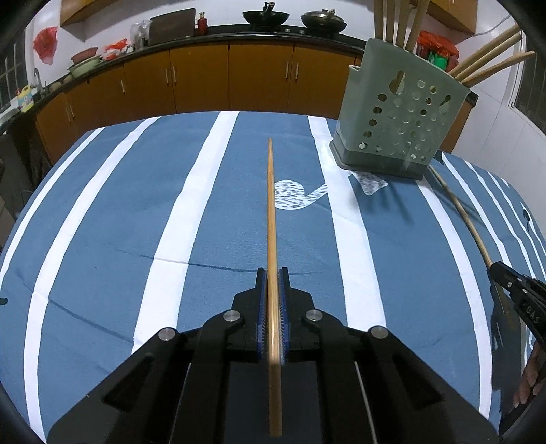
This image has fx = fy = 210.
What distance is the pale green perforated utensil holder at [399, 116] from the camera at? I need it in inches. About 6 inches from the camera.
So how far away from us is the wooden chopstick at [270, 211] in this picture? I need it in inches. 6 inches, roughly.
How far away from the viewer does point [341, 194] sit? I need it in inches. The depth is 7 inches.
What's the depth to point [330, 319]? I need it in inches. Somewhere near 3 inches.
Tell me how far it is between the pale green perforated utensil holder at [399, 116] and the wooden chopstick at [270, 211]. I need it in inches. Roughly 6 inches in a straight line.
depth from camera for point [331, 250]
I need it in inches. Its depth is about 6 inches.
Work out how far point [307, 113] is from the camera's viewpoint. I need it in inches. Somewhere near 49 inches.
